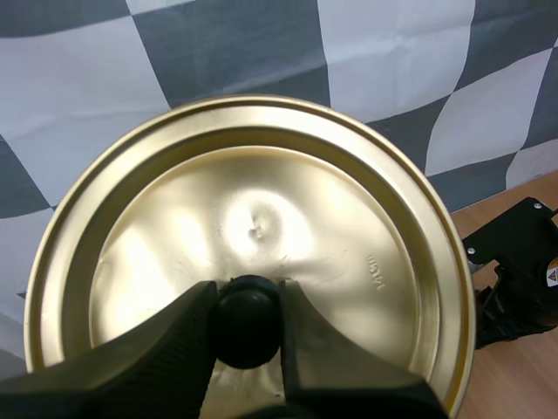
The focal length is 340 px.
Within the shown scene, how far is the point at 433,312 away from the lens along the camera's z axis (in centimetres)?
13.2

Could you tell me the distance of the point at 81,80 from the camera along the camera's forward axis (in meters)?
0.293

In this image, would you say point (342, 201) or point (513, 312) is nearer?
point (342, 201)

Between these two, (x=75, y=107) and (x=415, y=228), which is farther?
(x=75, y=107)

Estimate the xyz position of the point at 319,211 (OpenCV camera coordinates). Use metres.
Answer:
(0.014, 0.001, 0.141)

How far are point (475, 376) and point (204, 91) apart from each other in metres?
0.444

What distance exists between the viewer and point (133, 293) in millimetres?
137

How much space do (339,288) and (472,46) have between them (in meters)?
0.356

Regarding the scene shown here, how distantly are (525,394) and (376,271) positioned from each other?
388 mm

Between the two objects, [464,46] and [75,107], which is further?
[464,46]

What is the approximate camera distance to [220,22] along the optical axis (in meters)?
0.291

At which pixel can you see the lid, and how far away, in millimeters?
(261,209), 142 millimeters

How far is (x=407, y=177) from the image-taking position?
5.25 inches

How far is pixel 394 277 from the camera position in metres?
0.140

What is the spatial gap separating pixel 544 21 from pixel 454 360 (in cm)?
43.5

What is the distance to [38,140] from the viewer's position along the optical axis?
1.041 ft

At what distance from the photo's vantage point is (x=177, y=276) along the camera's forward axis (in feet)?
0.452

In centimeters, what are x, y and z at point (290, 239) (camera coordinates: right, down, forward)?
(0.2, 1.3, 14.1)
